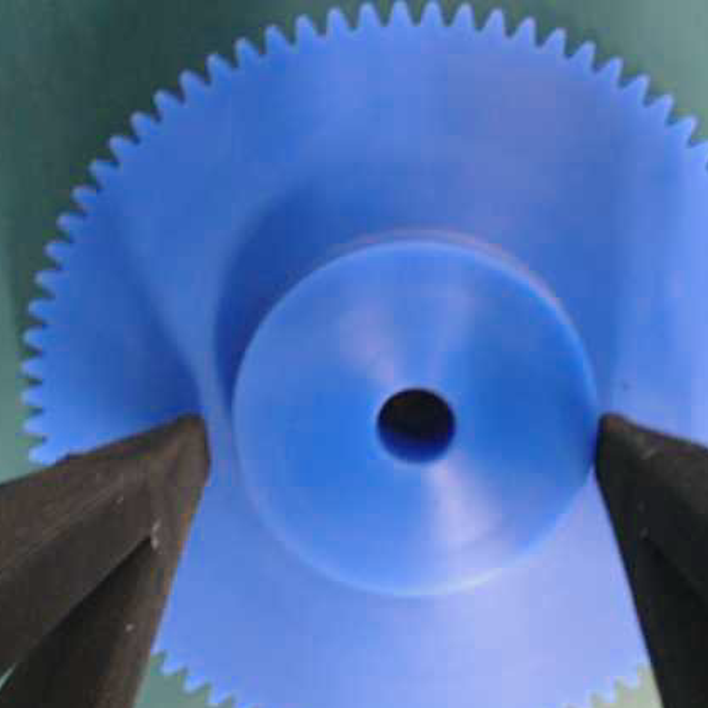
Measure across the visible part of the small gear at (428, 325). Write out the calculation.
Real size ≈ 11.5 cm
Edge pixels: (188, 685), (599, 70)
Size in the image = √((599 - 188)² + (685 - 70)²) = 740 px
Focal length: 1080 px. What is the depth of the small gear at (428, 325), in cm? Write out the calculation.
Distance from the camera = focal length × real size / size in the image = 1080 × 11.5 / 740 = 16.8 cm
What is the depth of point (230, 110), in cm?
15.2
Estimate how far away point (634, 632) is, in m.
0.175
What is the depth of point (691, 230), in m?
0.157
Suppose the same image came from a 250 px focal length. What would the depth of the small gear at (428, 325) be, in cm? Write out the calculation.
Distance from the camera = focal length × real size / size in the image = 250 × 11.5 / 740 = 3.9 cm
